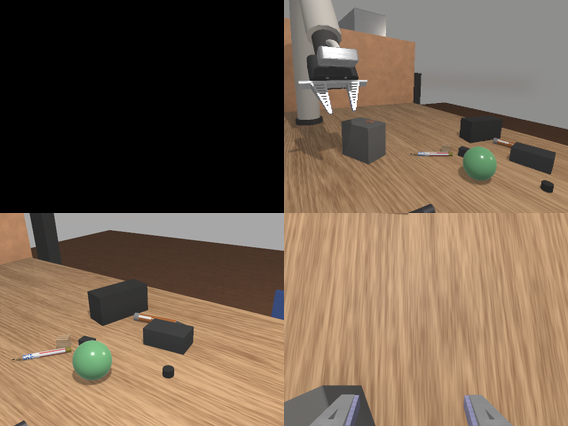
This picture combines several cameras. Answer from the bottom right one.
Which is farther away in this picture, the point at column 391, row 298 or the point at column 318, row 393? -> point at column 391, row 298
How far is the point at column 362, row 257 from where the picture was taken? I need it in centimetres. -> 24.0
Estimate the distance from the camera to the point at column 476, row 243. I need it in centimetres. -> 24.6
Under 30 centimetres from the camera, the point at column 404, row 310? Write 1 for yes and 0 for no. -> 1
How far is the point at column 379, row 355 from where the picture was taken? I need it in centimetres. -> 21.6
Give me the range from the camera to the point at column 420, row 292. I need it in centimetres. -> 23.2
